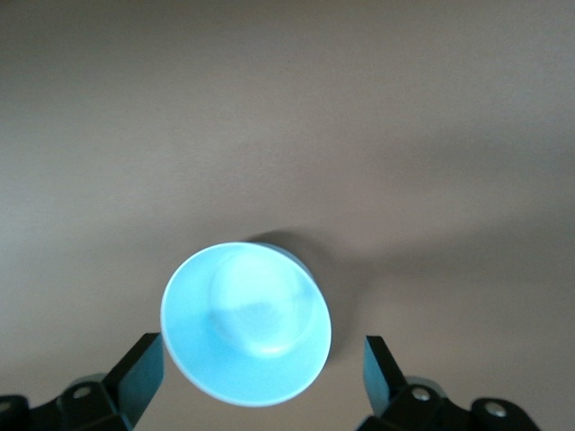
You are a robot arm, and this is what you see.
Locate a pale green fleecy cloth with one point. The camera can't see the pale green fleecy cloth from here.
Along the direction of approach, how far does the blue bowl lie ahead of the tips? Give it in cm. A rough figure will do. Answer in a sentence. The forward distance from the fingertips along the gripper's pointing direction to the blue bowl is 11 centimeters.
